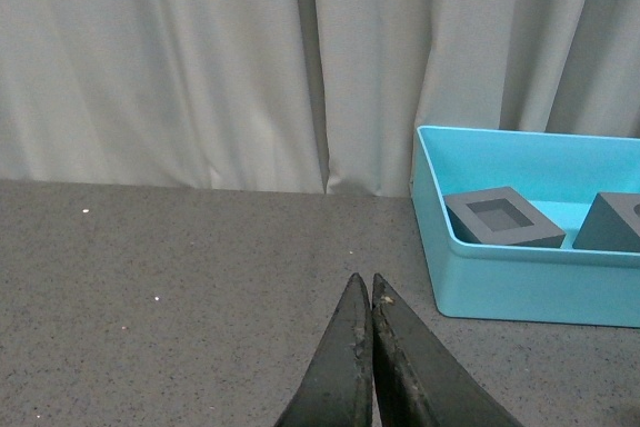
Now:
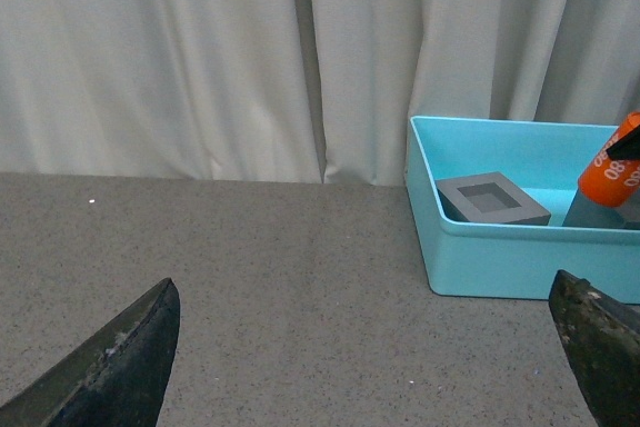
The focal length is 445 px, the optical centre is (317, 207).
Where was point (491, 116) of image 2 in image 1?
[501, 125]
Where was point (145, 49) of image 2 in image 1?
[141, 54]
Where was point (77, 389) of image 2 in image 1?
on the gripper
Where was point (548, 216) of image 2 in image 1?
[562, 235]
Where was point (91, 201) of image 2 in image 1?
[85, 211]
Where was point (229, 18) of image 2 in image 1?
[229, 23]
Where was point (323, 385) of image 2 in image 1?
hidden
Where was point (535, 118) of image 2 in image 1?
[547, 127]
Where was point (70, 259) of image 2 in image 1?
[61, 274]
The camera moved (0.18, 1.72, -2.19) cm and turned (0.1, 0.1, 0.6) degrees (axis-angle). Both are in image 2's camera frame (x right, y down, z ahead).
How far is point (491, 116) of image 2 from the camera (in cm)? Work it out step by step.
In image 1: (501, 125)
Lens distortion: small
Without the rotation = (501, 125) rotated by (-0.1, -0.1, -0.6) degrees = (499, 124)
Disparity in x = 499 - 491 = 8 px, too small to triangulate
Depth by eye ~ 60.9 cm
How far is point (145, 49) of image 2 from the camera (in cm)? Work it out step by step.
In image 1: (141, 54)
Lens distortion: small
Without the rotation = (141, 54) rotated by (-0.1, -0.1, -0.6) degrees = (139, 57)
Disparity in y = 57 - 49 = 8 px, too small to triangulate
Depth by eye ~ 54.8 cm
